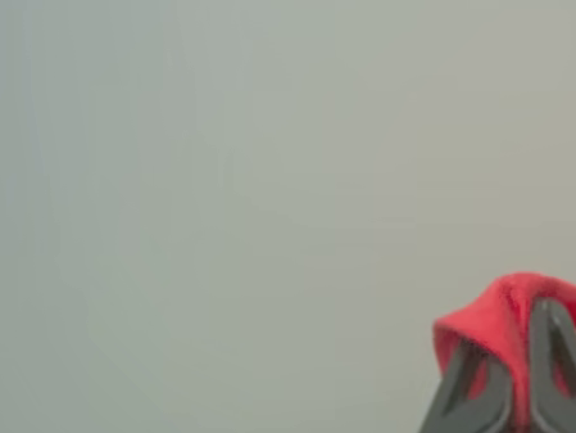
I'd like the distance from the camera to the plain pale wall located at column 63, row 230. Give it in m.
around 0.508 metres
how about pixel column 25, row 66, is it farther than 0.3 metres from the camera
Reply YES or NO.
YES
Distance of pixel column 99, row 293 from the lens, in m?
around 0.515 metres
What's the distance to pixel column 108, row 378 from the camera position, in m?
around 0.525 metres
